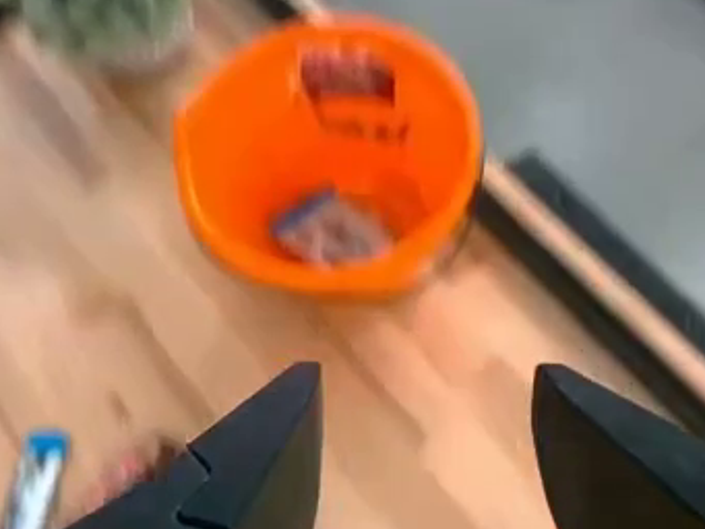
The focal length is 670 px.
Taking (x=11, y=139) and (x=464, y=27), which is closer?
(x=11, y=139)

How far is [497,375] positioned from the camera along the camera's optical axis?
1.452 feet

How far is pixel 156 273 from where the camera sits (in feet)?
1.652

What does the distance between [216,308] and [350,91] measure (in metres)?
0.179

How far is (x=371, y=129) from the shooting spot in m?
0.465

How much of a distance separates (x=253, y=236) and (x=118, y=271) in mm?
127

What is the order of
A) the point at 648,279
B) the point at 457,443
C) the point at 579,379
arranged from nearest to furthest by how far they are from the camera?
the point at 579,379, the point at 457,443, the point at 648,279

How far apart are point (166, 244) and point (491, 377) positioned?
10.15 inches

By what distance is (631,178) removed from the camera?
139.3cm

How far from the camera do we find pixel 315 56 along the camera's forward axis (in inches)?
16.32

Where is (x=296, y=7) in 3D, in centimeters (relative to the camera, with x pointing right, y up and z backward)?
(-4.6, 21.5, -57.0)

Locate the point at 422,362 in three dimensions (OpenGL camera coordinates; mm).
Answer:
(48, -67, -452)

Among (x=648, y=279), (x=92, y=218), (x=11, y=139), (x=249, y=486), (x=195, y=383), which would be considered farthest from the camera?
(x=648, y=279)

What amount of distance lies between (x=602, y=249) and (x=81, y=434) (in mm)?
641

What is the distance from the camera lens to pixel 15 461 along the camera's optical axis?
460 millimetres

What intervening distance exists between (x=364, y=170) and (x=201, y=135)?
5.53 inches

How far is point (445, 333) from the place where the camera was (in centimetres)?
45.8

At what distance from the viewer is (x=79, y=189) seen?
54.1 cm

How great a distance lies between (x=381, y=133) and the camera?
463 millimetres

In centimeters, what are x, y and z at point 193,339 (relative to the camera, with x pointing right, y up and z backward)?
(-11.2, -5.4, -47.9)

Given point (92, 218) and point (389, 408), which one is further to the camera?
point (92, 218)

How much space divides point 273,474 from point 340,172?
0.433 meters

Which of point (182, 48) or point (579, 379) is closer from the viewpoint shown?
point (579, 379)
